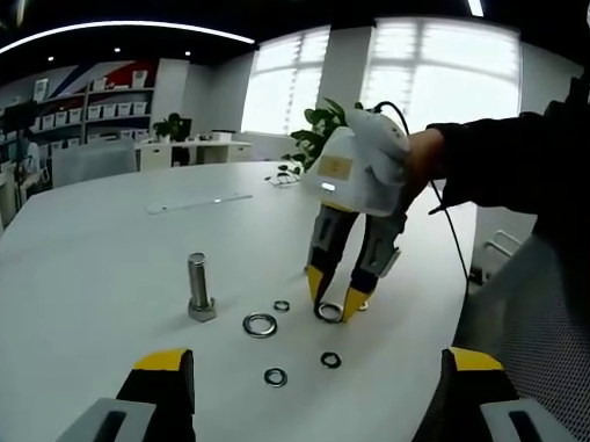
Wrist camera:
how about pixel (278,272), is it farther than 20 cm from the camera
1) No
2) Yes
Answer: 2)
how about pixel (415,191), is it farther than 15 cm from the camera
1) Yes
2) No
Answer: 1)
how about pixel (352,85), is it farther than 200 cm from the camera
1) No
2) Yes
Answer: 2)
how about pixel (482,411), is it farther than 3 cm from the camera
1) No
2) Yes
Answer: 2)
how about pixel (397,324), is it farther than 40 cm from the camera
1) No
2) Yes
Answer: 1)
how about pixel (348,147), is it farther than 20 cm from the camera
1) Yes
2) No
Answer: 2)
